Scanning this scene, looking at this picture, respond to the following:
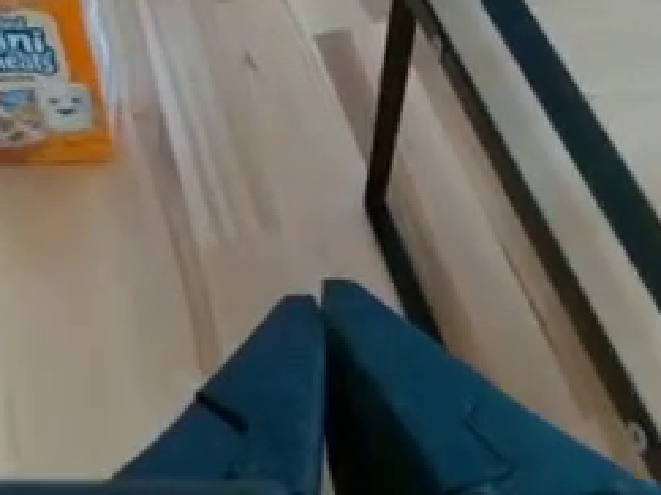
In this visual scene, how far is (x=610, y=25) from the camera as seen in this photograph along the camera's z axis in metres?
0.275

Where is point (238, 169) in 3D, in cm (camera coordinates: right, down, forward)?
(-4.5, -3.8, 42.1)

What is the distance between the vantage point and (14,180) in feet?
1.351

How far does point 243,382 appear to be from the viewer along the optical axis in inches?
3.03

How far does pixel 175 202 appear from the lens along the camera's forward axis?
0.410 m

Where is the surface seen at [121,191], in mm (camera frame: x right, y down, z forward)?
(-100, -27, 411)

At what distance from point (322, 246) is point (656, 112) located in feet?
0.581

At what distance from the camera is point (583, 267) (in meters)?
0.229

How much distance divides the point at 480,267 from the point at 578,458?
0.336m

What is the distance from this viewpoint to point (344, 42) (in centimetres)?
46.9

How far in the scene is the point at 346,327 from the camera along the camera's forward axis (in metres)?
0.090

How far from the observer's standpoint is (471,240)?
40.8 cm

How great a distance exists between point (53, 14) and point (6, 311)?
131mm

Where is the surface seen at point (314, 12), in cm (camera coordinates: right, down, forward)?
(-1.0, -13.0, 48.0)

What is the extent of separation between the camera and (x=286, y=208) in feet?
1.349

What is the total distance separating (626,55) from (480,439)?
0.226 meters

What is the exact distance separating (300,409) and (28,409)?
1.021 feet
